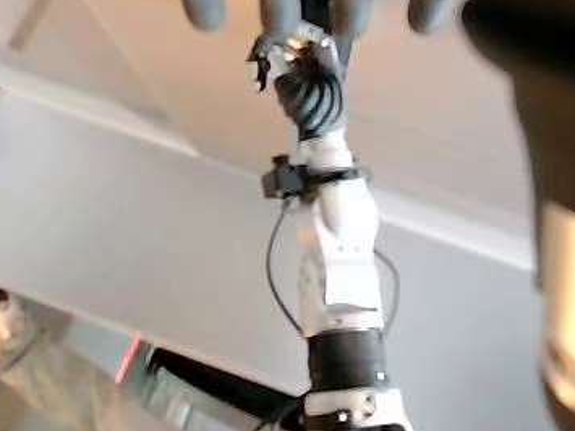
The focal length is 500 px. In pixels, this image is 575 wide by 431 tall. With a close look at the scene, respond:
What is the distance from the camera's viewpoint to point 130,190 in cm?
136.2

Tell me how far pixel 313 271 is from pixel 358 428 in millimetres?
106

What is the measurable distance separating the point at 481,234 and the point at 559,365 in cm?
96.2

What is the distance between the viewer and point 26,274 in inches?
53.31

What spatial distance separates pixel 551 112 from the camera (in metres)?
0.059

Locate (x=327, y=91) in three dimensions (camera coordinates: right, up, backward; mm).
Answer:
(31, 95, -379)

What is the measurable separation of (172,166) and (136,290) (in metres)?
0.325

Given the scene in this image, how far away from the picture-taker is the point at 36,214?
1385mm

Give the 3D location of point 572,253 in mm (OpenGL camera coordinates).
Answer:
(42, -6, -71)

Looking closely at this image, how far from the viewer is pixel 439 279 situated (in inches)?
46.21

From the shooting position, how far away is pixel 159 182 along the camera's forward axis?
135.1cm

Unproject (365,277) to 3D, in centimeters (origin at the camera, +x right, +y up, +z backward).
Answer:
(5.7, -4.5, -36.6)

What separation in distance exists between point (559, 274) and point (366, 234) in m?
0.299

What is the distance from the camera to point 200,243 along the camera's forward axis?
50.88 inches

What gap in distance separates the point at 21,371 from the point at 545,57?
1558mm

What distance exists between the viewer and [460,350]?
1.149 metres

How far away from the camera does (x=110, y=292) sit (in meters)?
1.315

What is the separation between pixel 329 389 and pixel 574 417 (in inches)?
10.16
